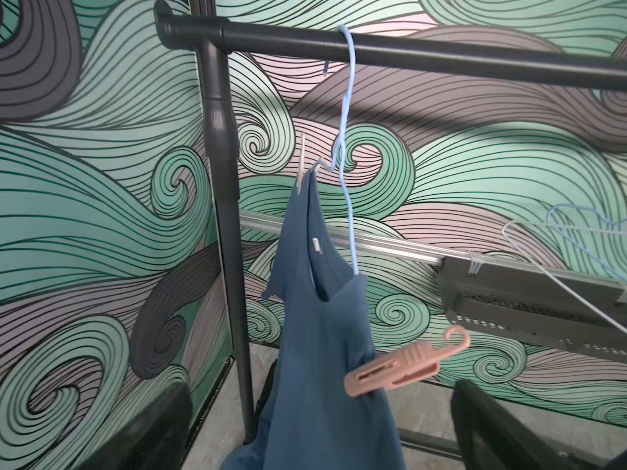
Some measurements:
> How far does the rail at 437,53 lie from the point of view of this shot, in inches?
The depth is 7.7 inches.
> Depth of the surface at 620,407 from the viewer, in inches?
About 25.4 inches from the camera.
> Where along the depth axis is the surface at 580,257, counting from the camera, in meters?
Roughly 0.508 meters.
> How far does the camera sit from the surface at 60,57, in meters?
Roughly 0.276 meters from the viewpoint.
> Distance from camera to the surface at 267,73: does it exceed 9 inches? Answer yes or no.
Yes
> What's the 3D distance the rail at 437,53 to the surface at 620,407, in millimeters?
993 millimeters or so.
